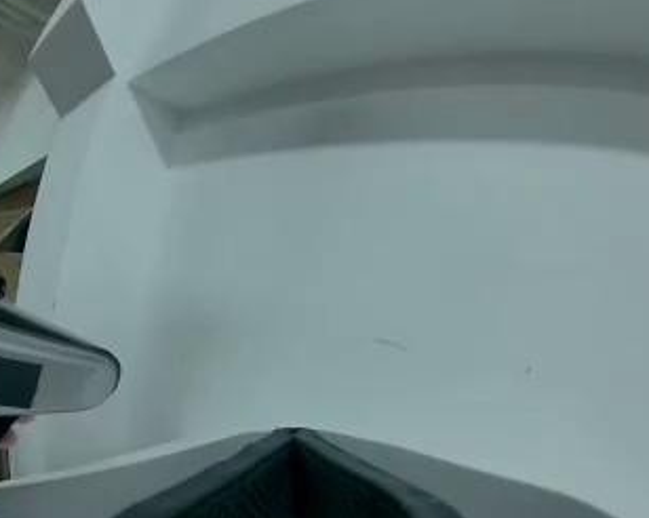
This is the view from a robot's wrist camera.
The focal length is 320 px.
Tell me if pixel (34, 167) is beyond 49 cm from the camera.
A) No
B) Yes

B

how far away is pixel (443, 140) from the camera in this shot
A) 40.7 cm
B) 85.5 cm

A

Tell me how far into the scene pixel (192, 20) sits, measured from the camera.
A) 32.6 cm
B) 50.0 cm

B

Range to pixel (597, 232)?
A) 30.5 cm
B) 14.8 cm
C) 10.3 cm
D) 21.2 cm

A

